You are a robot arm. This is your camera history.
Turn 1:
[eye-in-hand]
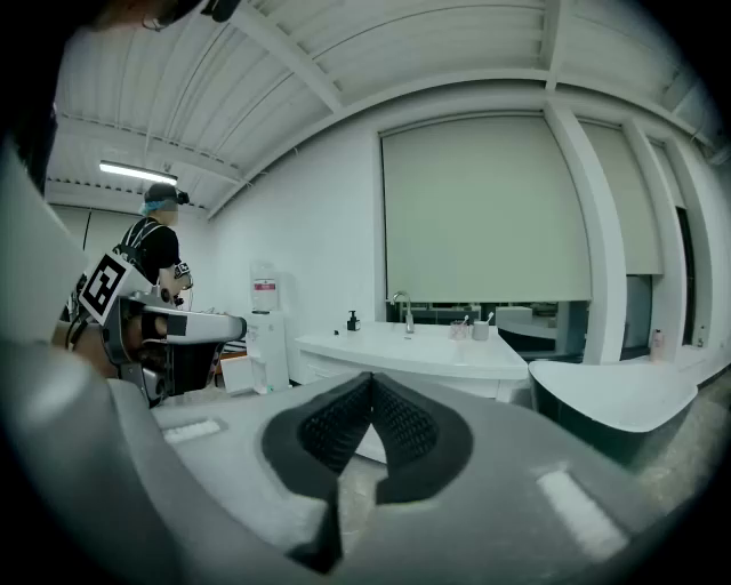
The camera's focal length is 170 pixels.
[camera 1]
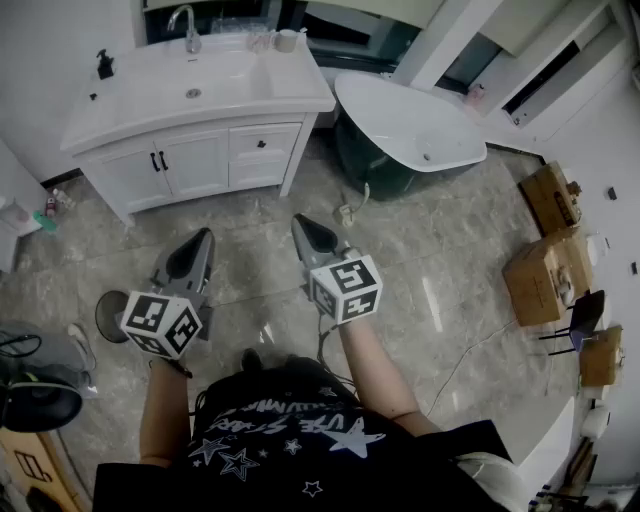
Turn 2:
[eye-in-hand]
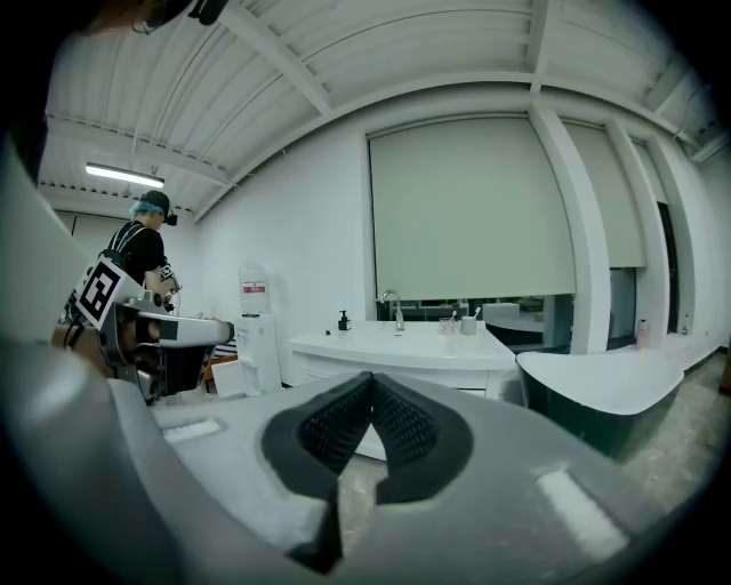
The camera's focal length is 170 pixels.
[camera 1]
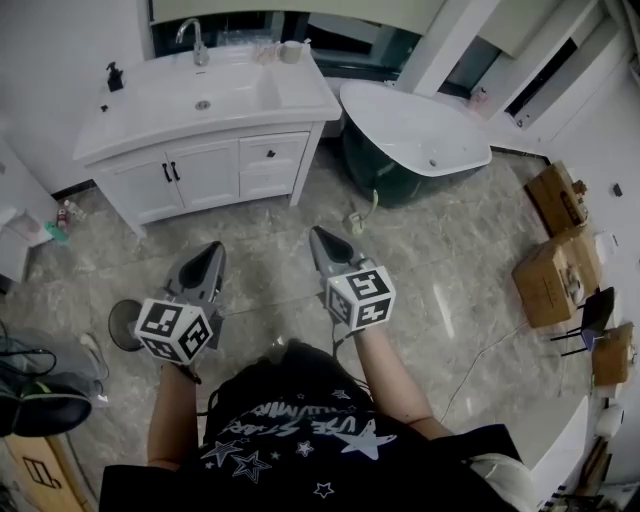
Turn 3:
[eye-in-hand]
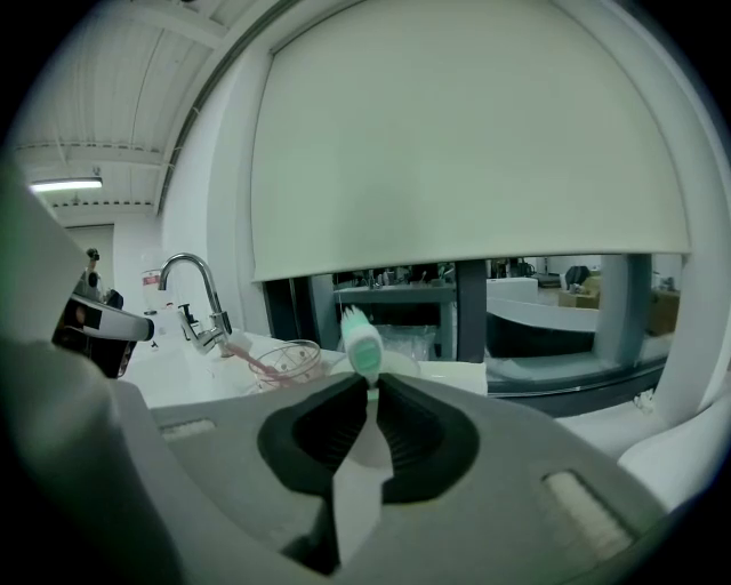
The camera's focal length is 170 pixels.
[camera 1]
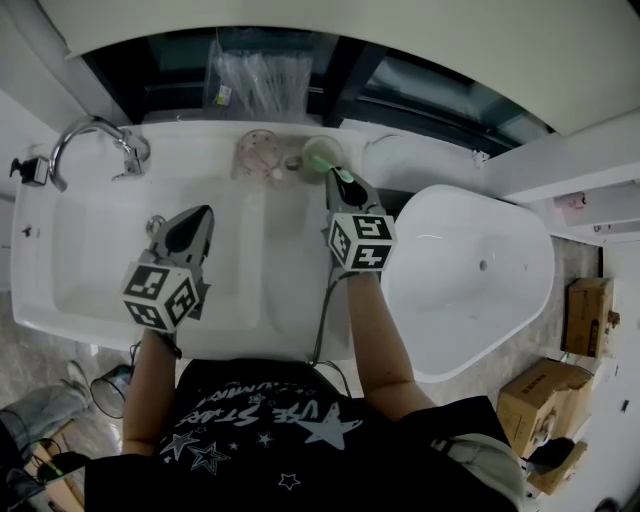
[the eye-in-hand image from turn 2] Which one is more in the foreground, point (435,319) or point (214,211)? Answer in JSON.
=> {"estimate": "point (435,319)"}
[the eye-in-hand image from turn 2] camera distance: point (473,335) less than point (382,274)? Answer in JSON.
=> {"estimate": true}
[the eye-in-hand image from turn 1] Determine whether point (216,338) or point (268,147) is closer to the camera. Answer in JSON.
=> {"estimate": "point (216,338)"}
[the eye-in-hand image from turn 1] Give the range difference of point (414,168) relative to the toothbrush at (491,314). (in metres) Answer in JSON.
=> {"estimate_m": 0.50}
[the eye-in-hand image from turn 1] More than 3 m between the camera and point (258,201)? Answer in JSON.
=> {"estimate": false}
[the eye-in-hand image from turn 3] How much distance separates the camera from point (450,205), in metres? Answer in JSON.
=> {"estimate_m": 0.33}
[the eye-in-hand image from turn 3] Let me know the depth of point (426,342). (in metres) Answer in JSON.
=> {"estimate_m": 0.54}
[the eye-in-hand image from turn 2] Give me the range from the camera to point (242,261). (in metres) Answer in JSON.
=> {"estimate_m": 1.91}
